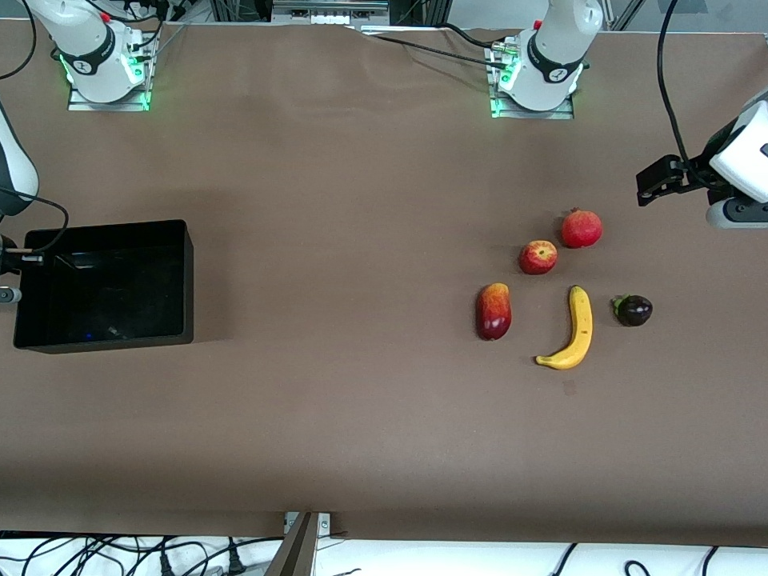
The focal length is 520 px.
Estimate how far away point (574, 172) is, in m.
1.20
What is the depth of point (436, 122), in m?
1.24
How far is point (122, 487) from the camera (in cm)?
98.4
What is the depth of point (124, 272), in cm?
111.7
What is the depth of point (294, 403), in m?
1.03
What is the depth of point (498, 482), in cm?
98.6
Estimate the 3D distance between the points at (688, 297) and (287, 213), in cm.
87.7
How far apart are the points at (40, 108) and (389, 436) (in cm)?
111.0
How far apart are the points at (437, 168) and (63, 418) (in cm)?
95.7
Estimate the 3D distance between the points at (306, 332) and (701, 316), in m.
0.83
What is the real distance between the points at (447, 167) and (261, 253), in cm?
47.4
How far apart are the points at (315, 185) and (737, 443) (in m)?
0.99
